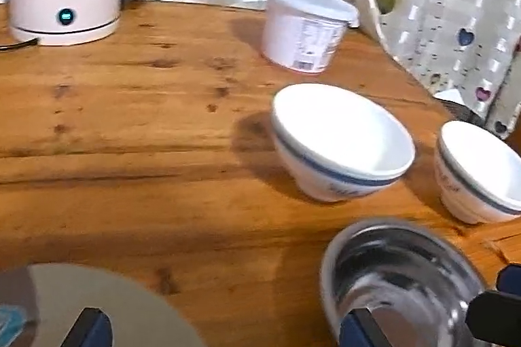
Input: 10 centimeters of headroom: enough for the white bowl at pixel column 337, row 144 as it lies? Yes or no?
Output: Yes.
